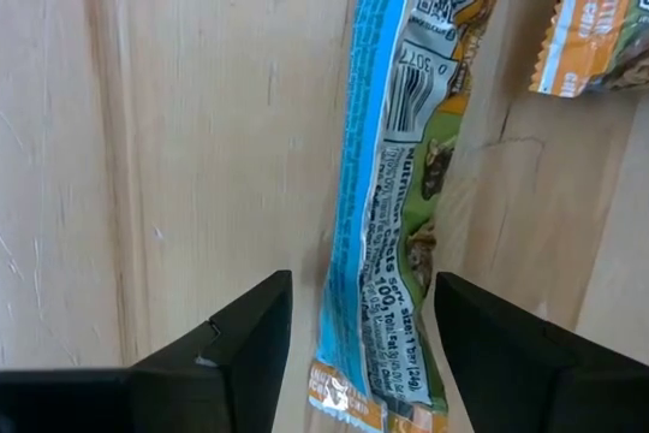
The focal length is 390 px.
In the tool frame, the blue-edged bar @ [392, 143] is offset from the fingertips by 0.1 inches to the right, 1.7 inches up and 0.6 inches back.
